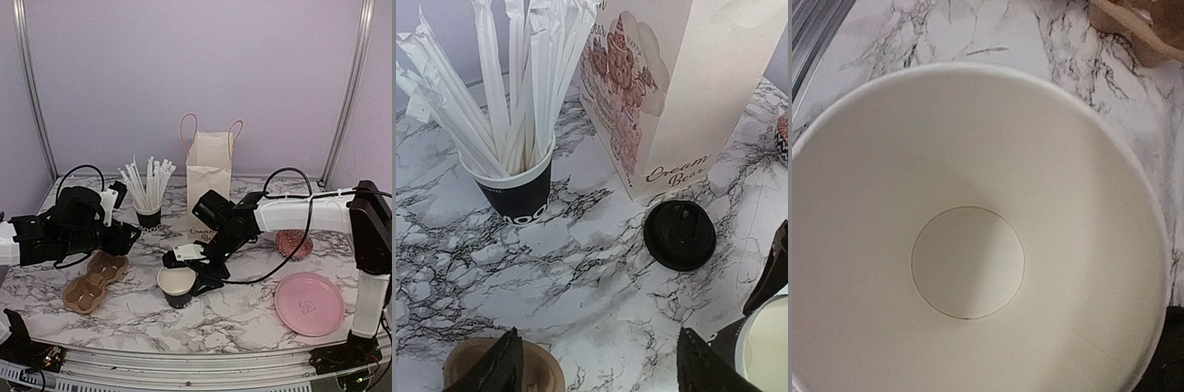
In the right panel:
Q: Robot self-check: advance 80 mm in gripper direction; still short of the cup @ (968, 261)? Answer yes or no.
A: no
